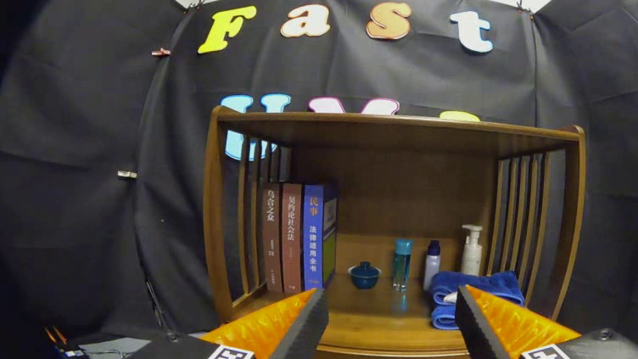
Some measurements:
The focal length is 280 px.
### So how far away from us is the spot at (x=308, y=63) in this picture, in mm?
1147 mm

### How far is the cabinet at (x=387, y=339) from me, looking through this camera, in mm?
368 mm

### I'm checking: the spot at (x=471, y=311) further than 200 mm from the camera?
No

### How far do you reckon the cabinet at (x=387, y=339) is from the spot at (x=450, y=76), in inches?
44.2 in

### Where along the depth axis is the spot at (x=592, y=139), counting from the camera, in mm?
618 mm

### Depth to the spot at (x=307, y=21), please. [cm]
120.6 cm

